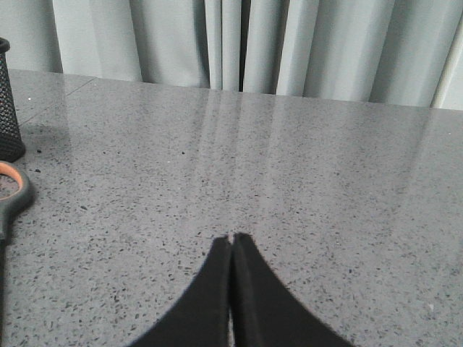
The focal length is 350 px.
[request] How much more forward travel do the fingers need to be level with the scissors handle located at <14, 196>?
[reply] 13.2 centimetres.
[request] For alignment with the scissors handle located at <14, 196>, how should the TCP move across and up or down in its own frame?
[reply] Left by 15.3 centimetres, down by 3.8 centimetres.
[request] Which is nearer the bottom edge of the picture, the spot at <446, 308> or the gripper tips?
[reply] The spot at <446, 308>.
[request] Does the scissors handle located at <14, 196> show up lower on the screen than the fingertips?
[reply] No.
